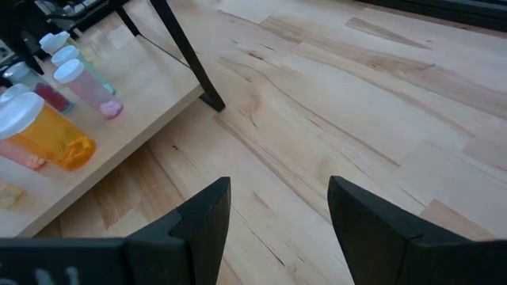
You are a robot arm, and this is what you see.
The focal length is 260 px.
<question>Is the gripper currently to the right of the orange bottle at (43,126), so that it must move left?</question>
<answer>Yes.</answer>
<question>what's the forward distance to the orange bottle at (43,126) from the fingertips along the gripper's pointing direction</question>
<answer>10.7 centimeters in the pointing direction.</answer>
